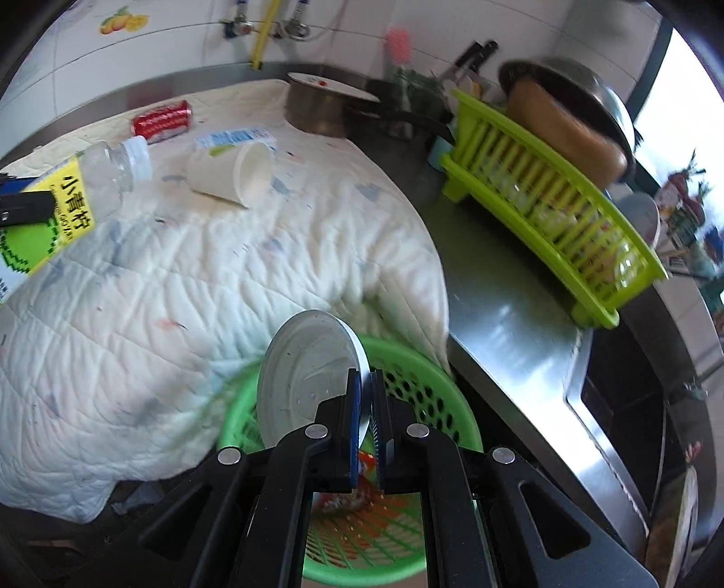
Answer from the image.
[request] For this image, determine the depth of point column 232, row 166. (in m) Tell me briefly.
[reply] Approximately 0.219 metres.
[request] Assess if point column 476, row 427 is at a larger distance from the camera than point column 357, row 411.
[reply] Yes.
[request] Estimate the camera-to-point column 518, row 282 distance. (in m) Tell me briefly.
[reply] Approximately 0.355 metres.
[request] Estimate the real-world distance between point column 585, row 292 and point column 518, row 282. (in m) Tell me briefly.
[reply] I'd say 0.109 metres.
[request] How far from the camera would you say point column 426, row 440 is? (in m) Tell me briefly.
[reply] 0.074 metres from the camera.
